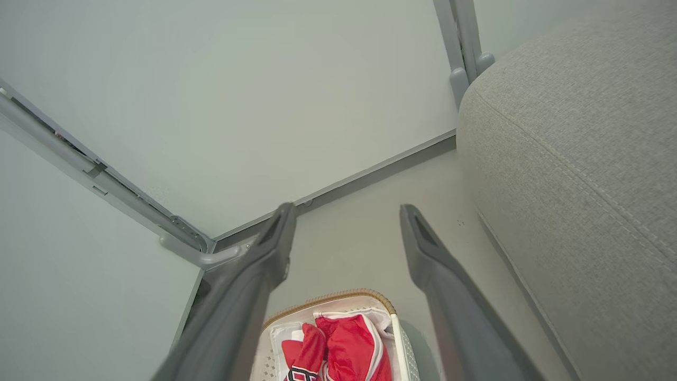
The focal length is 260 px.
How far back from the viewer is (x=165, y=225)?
32.68 inches

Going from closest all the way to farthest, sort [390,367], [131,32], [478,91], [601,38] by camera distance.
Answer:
[601,38]
[478,91]
[390,367]
[131,32]

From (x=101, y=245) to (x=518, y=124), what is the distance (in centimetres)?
86.5

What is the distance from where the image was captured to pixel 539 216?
248 millimetres

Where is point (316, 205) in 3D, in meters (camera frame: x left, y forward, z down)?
(0.078, 0.909, 0.057)

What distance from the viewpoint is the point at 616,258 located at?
17.8 centimetres

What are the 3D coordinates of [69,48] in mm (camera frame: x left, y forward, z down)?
(585, 528, -306)

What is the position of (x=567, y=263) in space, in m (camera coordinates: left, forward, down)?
(-0.202, 0.223, 0.066)

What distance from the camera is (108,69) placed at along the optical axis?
22.25 inches

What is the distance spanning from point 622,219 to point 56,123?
1.05 m

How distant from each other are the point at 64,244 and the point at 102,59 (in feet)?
1.37

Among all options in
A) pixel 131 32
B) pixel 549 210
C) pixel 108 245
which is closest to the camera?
pixel 549 210

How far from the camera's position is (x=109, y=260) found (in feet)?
2.02

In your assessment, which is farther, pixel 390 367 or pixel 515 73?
pixel 390 367

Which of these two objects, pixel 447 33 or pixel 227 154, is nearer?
pixel 447 33

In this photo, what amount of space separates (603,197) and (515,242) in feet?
0.46

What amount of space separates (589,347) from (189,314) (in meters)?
0.87

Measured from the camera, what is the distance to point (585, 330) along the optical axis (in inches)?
8.76

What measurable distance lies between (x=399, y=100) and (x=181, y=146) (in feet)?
1.95

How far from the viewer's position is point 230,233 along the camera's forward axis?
3.055 ft

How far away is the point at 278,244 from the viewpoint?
8.7 cm

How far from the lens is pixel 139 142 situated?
2.254 feet
